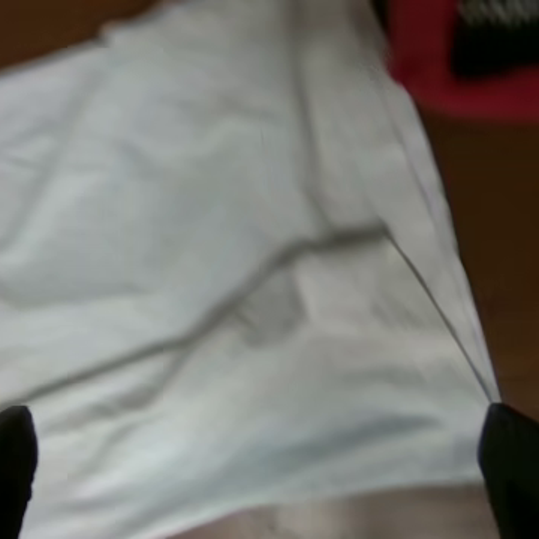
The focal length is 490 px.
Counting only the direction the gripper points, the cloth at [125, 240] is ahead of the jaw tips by 207 millimetres.
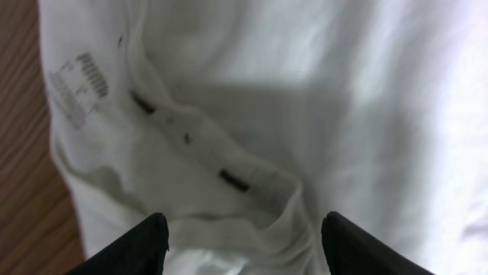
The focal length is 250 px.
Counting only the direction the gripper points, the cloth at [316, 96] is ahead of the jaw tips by 32 millimetres.
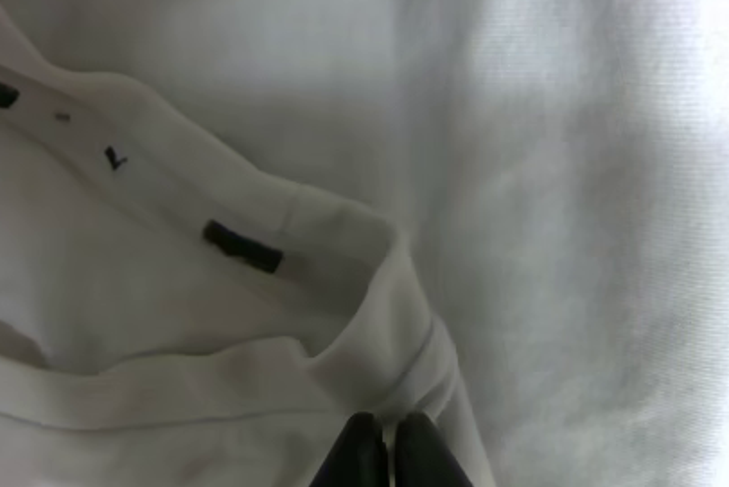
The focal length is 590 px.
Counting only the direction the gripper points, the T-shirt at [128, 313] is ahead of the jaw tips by 23 millimetres.
